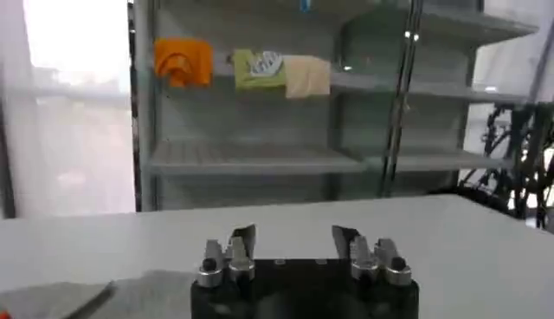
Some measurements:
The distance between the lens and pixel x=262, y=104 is 1.47 meters.
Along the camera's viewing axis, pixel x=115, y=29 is 1.39 meters out.
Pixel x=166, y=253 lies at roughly 0.39 meters from the camera.
